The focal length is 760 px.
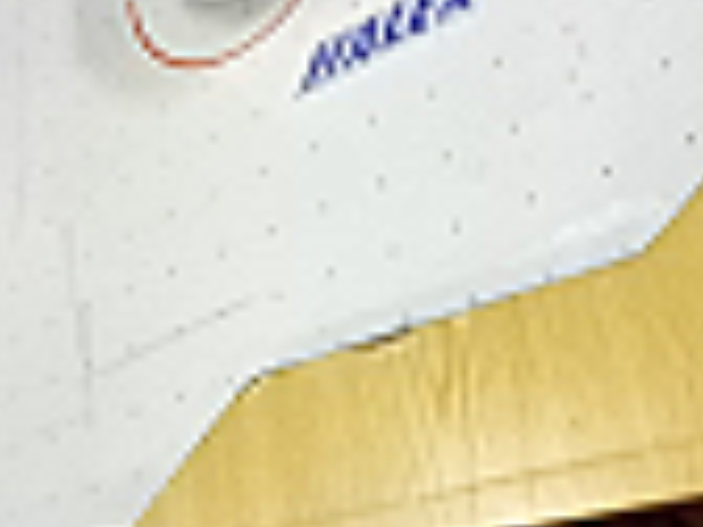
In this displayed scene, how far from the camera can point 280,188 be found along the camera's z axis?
0.976 ft

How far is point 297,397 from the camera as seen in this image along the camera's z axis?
0.879 feet

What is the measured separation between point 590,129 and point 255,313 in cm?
14.0

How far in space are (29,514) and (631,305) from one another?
268 millimetres

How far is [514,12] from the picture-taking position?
247mm

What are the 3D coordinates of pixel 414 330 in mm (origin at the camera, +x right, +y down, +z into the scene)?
(21, 22, 245)

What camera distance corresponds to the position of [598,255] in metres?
0.211

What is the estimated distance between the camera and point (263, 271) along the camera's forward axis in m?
0.293

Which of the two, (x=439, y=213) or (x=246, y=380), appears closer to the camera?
(x=439, y=213)

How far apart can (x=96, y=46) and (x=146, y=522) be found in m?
0.229

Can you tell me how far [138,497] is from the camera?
0.305m

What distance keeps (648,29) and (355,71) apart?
0.111 m

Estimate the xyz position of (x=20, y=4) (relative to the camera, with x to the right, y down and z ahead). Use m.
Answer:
(-0.172, -0.138, 0.447)

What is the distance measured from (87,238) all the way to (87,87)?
0.256 ft

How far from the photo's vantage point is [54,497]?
337 millimetres

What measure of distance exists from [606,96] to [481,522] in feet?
0.468

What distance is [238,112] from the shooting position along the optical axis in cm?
32.1

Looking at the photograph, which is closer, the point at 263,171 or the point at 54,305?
the point at 263,171

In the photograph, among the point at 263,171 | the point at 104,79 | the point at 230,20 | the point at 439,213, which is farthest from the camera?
the point at 104,79

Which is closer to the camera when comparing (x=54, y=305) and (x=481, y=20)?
(x=481, y=20)

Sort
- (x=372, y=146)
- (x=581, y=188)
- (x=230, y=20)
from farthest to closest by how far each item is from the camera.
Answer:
(x=230, y=20) → (x=372, y=146) → (x=581, y=188)

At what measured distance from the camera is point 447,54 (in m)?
0.261

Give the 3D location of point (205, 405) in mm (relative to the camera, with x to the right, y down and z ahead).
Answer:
(-53, 53, 296)
